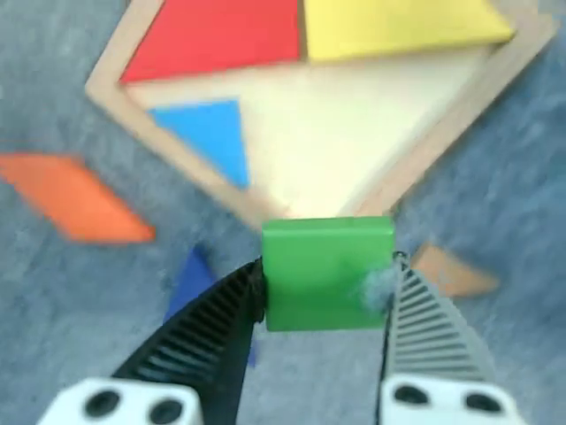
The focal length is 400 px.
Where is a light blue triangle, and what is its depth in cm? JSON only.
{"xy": [209, 127], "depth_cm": 15.3}
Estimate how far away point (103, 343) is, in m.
0.200
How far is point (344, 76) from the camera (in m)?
0.148
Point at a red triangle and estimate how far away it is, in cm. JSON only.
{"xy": [195, 35], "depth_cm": 14.2}
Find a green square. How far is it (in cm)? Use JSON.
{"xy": [319, 260], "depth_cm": 11.8}
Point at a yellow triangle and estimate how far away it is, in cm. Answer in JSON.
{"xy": [345, 28], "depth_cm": 13.6}
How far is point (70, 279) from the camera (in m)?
0.190
